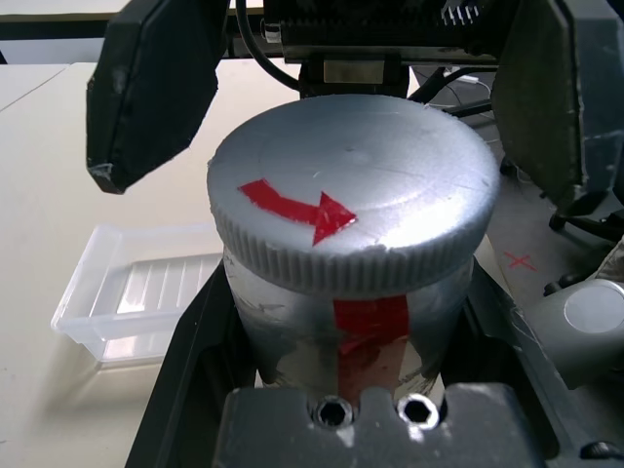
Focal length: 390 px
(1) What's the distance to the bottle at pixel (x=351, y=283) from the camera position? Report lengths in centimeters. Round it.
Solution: About 7 centimeters.
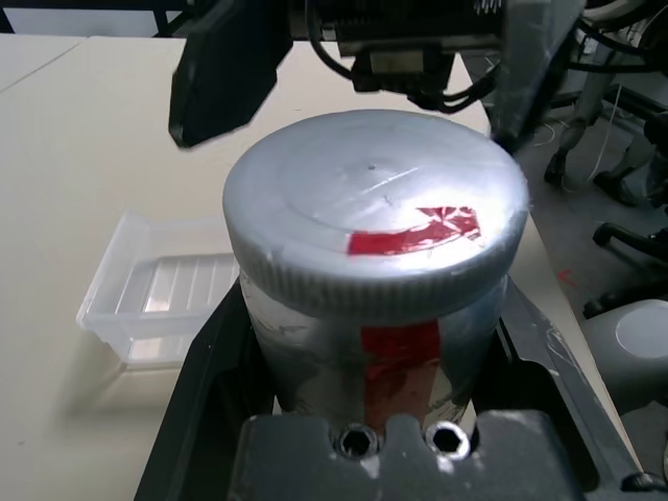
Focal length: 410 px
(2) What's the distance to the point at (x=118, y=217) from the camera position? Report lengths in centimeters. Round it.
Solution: About 32 centimeters.
